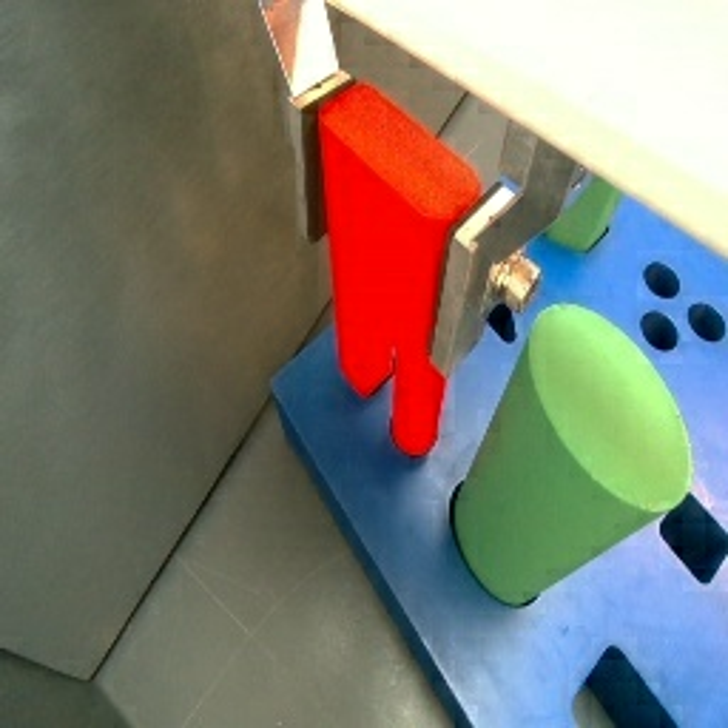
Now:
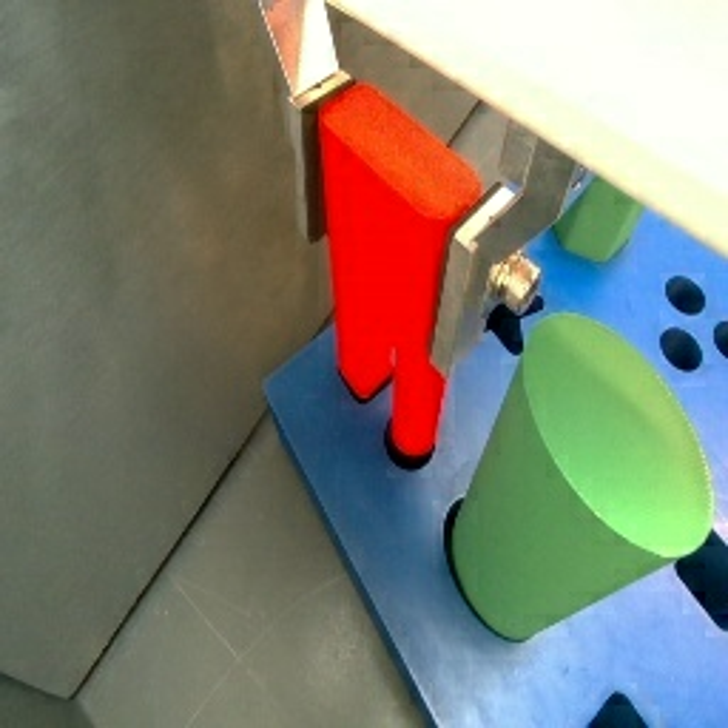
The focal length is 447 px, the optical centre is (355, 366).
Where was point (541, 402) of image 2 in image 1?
[544, 381]
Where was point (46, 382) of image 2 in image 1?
[59, 379]
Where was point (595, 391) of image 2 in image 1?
[590, 370]
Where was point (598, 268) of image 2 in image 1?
[580, 257]
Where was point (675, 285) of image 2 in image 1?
[652, 271]
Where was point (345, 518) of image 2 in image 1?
[353, 499]
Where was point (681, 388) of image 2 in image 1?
[661, 365]
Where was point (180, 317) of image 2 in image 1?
[186, 312]
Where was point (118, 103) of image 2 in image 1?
[121, 105]
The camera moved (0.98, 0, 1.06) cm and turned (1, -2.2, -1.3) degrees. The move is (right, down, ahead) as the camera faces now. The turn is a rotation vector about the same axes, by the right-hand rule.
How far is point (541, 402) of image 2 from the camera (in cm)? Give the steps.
Same point in image 1: (544, 381)
Lens distortion: small, but non-square pixels can throw off triangulation
Depth ~ 9.1 cm
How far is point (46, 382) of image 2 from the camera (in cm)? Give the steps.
Same point in image 1: (59, 379)
Lens distortion: small
Corrected for the turn = (59, 379) rotated by (-1, 2.2, 1.3) degrees = (83, 380)
Disparity in x = 83 - 46 = 37 px
Pixels from centre = 83 - 355 = -272 px
Depth = (focal length * move right - pixels from centre * move ahead) / disparity = (447 * 0.98 - (-272) * 1.06) / 37 = (438.06 - (-288.32)) / 37 = 726.38 / 37 = 19.6 cm
